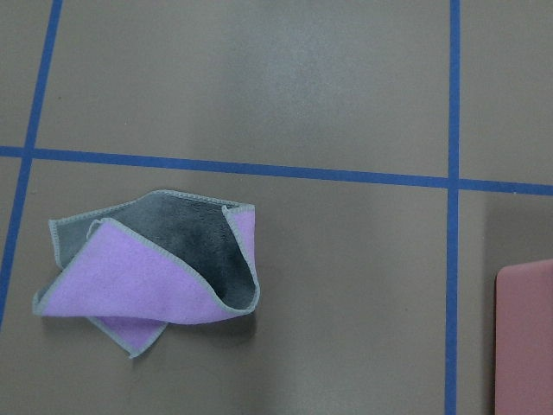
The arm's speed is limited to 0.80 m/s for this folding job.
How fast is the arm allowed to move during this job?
The arm may move at up to 0.80 m/s.

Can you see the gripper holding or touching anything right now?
No, nothing can be seen being held or touched by a gripper.

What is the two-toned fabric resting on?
It is lying on a flat grey surface marked with blue lines.

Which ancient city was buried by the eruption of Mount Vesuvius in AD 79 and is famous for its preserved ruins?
Pompeii was buried by that eruption.

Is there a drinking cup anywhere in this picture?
No, there isn't.

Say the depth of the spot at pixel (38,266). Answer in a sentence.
The estimated depth of the spot at pixel (38,266) from the camera is 36.3 cm.

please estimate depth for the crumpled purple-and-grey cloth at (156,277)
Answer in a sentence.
The crumpled purple-and-grey cloth at (156,277) is at a depth of 32.0 cm.

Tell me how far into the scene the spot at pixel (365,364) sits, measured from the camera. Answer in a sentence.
The spot at pixel (365,364) appears at a camera distance of 34.8 cm.

